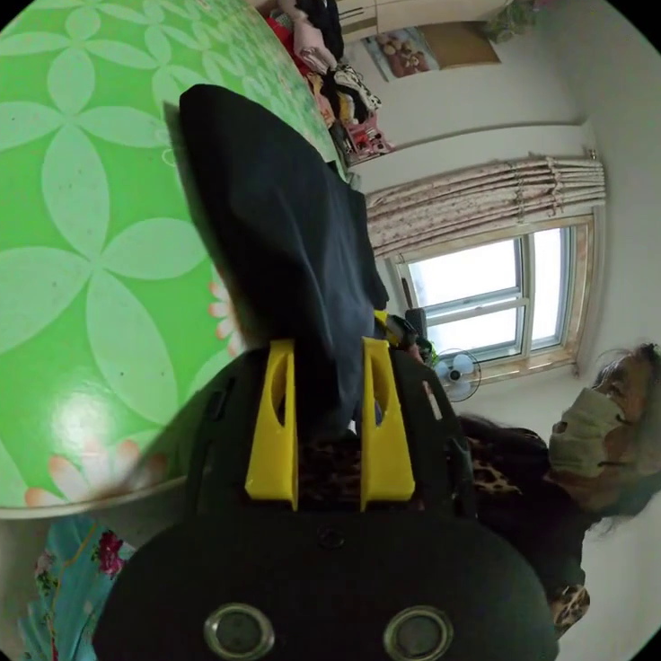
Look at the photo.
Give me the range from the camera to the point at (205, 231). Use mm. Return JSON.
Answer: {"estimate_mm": 124}
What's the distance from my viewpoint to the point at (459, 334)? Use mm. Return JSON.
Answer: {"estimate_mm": 2771}
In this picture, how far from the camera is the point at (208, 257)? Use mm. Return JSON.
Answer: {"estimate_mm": 125}
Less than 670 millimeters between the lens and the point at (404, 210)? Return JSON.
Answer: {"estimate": false}
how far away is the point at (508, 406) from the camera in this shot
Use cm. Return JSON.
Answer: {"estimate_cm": 243.6}
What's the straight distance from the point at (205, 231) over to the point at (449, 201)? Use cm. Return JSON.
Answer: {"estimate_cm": 192.0}
